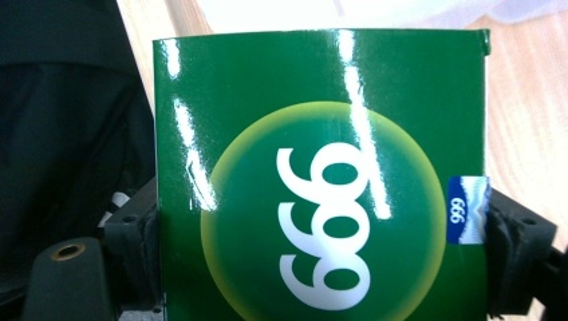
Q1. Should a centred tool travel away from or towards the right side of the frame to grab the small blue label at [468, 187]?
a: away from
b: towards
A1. b

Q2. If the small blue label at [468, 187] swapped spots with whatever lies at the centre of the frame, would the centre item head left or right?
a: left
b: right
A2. b

